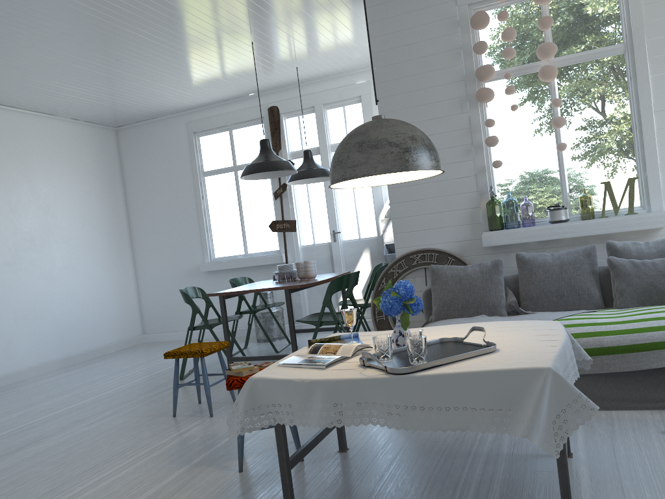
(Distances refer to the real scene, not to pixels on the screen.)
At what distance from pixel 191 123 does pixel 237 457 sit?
6660mm

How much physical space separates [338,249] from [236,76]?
9.11 ft

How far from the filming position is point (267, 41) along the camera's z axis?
21.7 feet

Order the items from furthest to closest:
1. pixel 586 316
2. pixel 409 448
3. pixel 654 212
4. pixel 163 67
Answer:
pixel 163 67 → pixel 654 212 → pixel 586 316 → pixel 409 448

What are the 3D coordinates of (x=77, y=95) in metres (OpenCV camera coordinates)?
(-3.42, -2.20, 7.74)

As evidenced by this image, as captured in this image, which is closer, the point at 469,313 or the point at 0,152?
the point at 469,313

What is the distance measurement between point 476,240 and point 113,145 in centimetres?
681

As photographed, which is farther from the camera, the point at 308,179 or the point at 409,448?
the point at 308,179

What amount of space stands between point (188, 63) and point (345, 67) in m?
2.17

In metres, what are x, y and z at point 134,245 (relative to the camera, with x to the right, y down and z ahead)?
(-3.36, -0.24, 9.78)

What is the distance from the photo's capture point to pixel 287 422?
2.66 m

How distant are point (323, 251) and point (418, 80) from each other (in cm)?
359

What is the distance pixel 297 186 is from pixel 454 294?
171 inches

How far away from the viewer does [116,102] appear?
8.29 meters

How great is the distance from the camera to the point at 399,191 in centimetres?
564

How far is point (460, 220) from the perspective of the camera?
5.45 m

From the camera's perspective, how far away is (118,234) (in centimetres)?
955

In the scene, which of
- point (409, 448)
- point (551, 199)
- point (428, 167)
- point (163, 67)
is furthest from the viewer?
point (163, 67)

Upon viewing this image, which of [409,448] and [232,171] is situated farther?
[232,171]

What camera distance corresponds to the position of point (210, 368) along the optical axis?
6.79m

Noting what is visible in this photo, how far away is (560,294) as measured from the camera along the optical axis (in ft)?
15.1

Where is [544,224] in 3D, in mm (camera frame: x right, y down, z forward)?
(1912, -320, 5193)

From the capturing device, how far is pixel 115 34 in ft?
19.3
